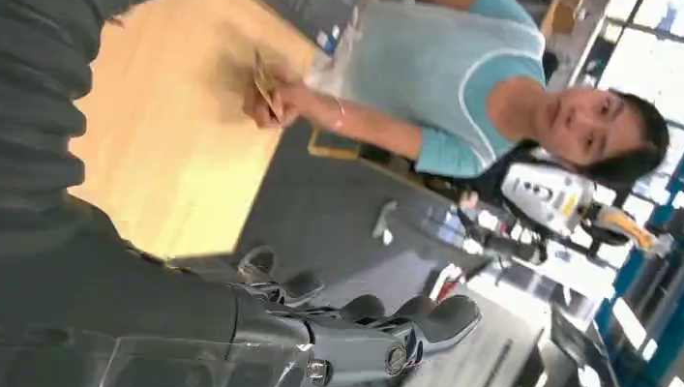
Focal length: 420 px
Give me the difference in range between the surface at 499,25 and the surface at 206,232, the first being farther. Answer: roughly 9 inches
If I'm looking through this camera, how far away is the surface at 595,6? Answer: roughly 100 inches
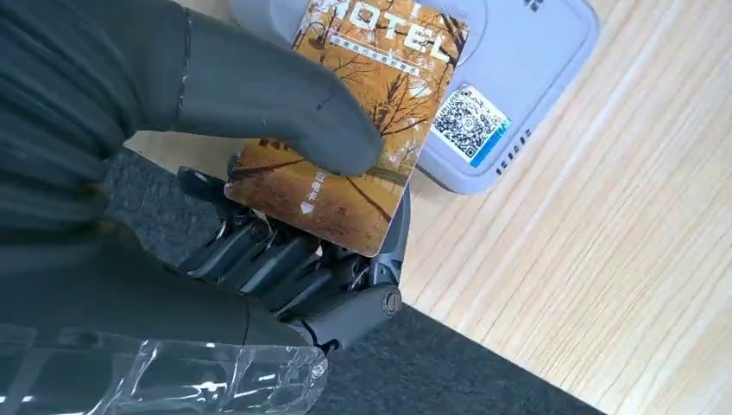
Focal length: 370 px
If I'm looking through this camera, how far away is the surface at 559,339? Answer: roughly 7 inches
